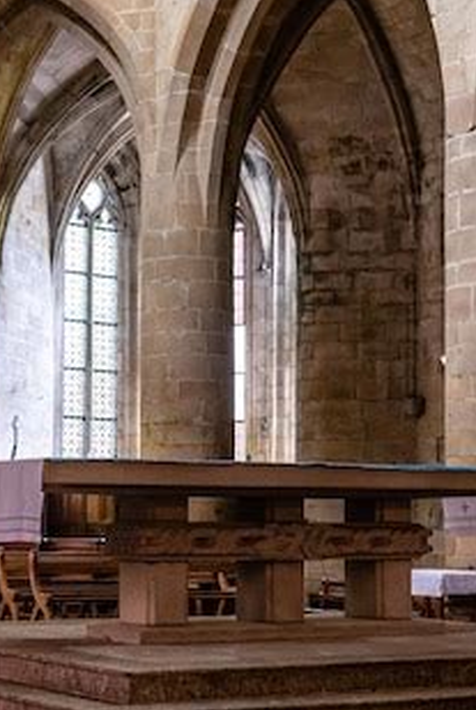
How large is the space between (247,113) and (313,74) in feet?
13.2

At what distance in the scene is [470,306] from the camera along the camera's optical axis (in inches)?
446

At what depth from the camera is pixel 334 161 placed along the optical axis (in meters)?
19.6

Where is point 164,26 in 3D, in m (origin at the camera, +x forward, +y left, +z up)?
(15.42, 0.70, 3.13)

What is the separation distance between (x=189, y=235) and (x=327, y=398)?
4786mm

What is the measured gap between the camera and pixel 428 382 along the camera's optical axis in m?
19.1

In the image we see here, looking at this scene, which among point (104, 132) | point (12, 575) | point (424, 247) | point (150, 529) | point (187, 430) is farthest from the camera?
point (104, 132)

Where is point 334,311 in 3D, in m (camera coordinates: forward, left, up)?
(19.46, -1.16, 0.52)

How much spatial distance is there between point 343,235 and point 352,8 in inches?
109

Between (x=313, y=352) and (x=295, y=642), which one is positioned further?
(x=313, y=352)

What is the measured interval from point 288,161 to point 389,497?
11564 millimetres

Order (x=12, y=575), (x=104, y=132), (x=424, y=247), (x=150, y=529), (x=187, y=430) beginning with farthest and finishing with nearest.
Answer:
(x=104, y=132) → (x=424, y=247) → (x=187, y=430) → (x=12, y=575) → (x=150, y=529)

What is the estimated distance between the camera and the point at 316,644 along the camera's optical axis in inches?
301

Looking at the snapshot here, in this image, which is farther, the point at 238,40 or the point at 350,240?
the point at 350,240

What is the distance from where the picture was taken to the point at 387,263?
1955cm

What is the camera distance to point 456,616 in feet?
37.5

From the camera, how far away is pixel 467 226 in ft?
37.3

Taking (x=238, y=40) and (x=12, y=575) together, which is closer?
(x=12, y=575)

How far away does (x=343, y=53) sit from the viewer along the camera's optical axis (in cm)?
1915

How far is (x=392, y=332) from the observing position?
63.7 feet

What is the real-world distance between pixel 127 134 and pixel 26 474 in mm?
17187

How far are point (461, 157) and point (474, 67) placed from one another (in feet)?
2.07

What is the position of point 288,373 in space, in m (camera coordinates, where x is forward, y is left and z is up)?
(25.57, -0.80, -0.29)
